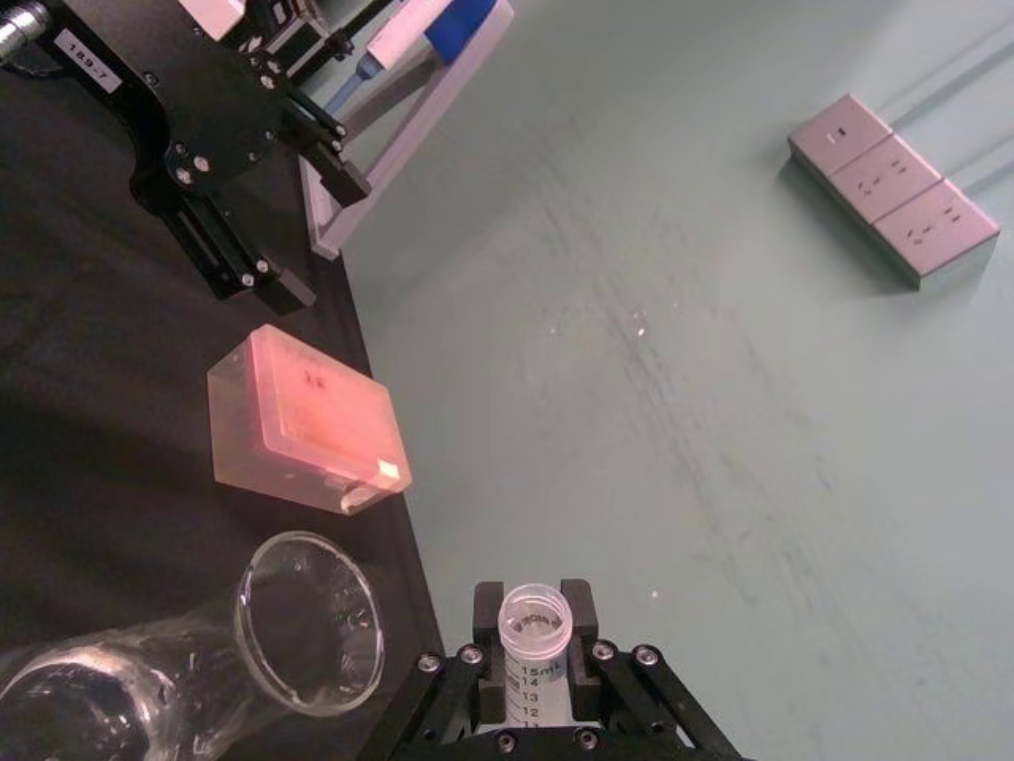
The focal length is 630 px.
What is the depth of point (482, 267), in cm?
102.4
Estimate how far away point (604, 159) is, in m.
0.97
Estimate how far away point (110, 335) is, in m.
0.35
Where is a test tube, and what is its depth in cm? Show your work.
Location: (536, 622)
Opposite edges: (506, 655), (564, 655)
Span in pixels = 564 - 506 = 58 px
Physical span ≈ 1.3 cm
Depth = focal length × physical span / span in pixels = 630 × 1.3 / 58 = 14.1 cm
